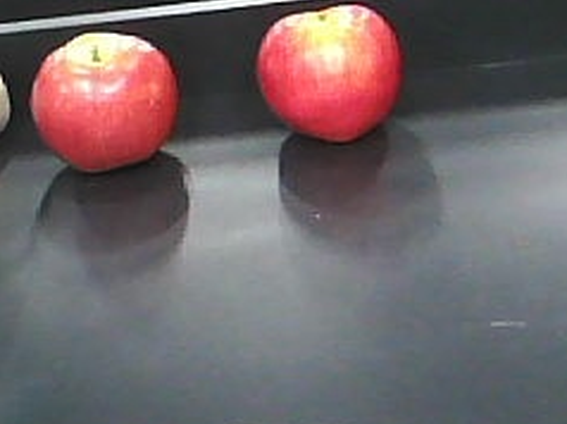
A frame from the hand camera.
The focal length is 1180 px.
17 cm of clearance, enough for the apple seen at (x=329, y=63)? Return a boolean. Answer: True
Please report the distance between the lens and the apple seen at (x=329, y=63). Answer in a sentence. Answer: The z-distance from the camera to the apple seen at (x=329, y=63) is 77.7 cm.
